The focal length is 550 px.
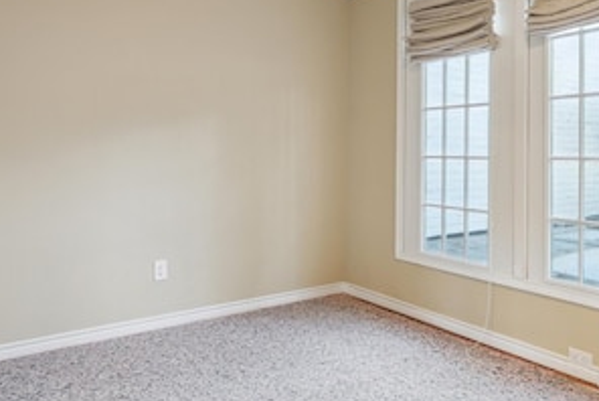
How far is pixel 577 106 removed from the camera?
2.55 meters

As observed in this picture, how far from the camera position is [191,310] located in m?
3.43

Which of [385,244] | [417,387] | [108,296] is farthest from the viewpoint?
[385,244]

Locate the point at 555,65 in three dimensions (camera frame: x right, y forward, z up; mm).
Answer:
(1287, 2639, 680)

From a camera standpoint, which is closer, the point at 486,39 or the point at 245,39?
the point at 486,39

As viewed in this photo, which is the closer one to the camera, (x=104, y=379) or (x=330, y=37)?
(x=104, y=379)

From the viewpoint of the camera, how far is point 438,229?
343 centimetres

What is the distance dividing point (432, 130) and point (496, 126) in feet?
1.86

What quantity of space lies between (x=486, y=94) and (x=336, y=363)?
1.68 metres

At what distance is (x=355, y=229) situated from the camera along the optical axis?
400cm

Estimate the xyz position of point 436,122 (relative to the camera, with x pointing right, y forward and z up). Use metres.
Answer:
(0.87, 3.40, 0.50)

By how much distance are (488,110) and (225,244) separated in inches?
70.4

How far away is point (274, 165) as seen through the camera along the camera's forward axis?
12.1 feet

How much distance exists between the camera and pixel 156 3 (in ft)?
10.3

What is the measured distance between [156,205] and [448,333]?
6.07ft

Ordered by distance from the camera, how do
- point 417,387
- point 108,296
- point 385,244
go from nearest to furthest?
1. point 417,387
2. point 108,296
3. point 385,244

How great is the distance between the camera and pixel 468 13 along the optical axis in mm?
2979

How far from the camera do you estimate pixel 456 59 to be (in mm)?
3229

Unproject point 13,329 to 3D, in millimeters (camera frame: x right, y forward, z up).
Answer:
(-1426, 2902, -625)

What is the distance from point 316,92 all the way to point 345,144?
453 millimetres

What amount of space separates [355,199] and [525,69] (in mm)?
1603

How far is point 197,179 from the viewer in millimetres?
3387

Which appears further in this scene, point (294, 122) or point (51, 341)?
point (294, 122)
